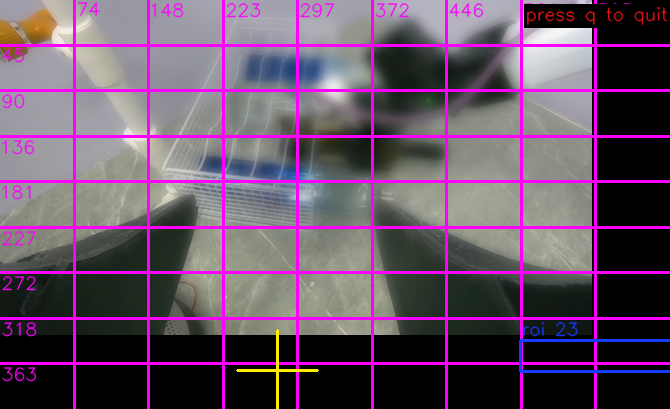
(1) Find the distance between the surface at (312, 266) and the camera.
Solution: ~18.6 inches
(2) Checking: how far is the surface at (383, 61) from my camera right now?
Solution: ~14.6 inches
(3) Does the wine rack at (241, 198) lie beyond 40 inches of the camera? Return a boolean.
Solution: False
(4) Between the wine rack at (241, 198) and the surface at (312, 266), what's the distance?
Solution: ~5.9 inches
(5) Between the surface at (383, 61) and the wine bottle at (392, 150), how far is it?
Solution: ~6.1 inches
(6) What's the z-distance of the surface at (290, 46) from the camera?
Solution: ~25.8 inches
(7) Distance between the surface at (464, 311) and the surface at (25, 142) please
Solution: ~26.1 inches
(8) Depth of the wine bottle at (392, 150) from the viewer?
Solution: ~18.9 inches
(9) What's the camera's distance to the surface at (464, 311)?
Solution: ~2.8 inches
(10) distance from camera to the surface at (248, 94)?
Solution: ~21.7 inches
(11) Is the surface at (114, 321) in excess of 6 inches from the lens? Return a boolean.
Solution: False
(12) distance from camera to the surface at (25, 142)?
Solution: ~20.2 inches
